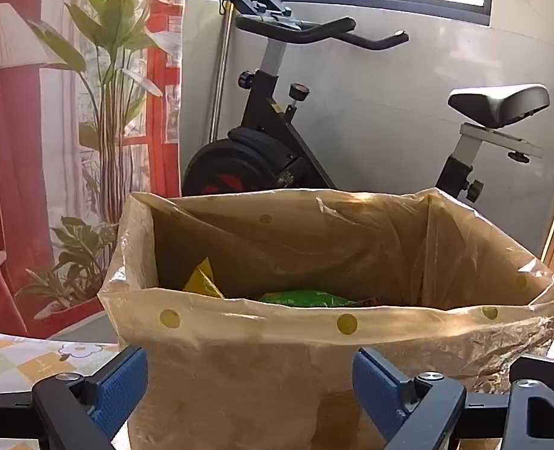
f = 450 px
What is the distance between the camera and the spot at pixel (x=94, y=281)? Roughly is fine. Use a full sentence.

The distance from the camera to the spot at pixel (x=94, y=281) is 98cm.

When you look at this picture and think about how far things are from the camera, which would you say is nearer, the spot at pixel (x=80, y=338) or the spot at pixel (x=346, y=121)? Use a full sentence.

The spot at pixel (x=80, y=338) and the spot at pixel (x=346, y=121) differ in depth, and the closer of them is the spot at pixel (x=80, y=338).

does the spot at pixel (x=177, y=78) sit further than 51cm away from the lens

Yes

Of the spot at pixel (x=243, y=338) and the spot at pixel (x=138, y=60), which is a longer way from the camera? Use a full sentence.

Of the pair the spot at pixel (x=243, y=338) and the spot at pixel (x=138, y=60), the one farther out is the spot at pixel (x=138, y=60).

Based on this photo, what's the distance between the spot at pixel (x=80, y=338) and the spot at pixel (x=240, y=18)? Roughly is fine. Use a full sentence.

The real-world distance between the spot at pixel (x=80, y=338) and the spot at pixel (x=240, y=18) is approximately 84cm.

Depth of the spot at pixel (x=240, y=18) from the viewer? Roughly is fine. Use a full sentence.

Seen from the camera, the spot at pixel (x=240, y=18) lies at a depth of 95cm.

